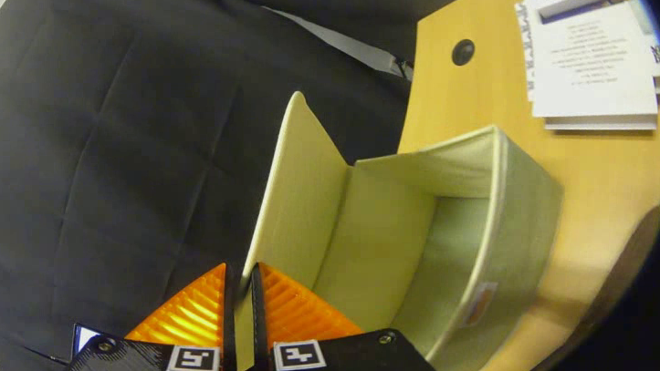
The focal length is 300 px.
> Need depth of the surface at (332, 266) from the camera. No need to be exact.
29 cm
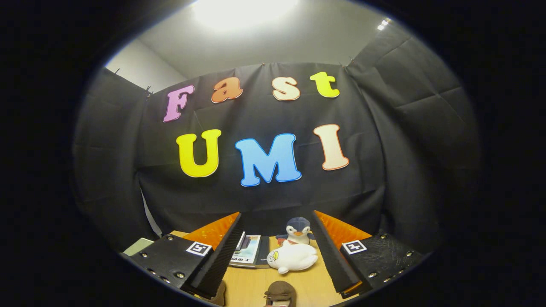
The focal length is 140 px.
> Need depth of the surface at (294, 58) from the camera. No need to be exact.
170 cm
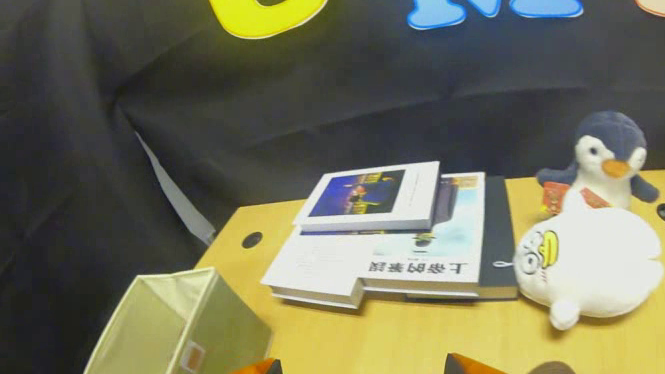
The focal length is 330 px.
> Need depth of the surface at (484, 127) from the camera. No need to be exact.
61 cm
